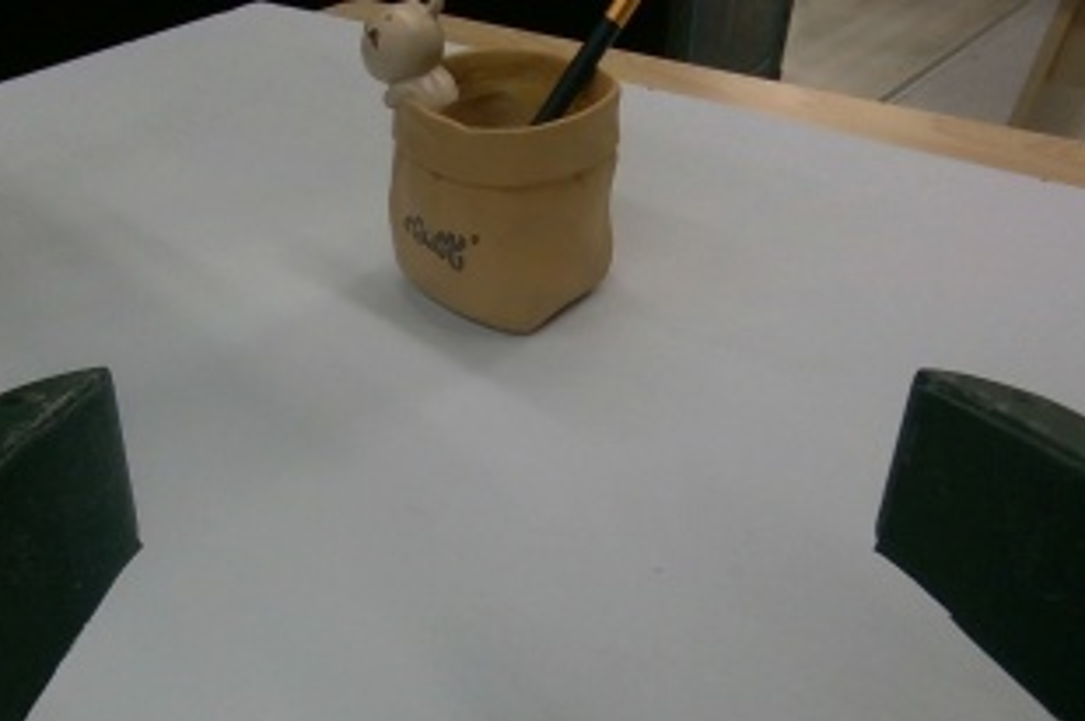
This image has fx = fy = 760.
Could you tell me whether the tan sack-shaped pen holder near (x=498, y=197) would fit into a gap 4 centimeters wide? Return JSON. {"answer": false}
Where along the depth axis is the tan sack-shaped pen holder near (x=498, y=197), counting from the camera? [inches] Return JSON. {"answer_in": 9.4}
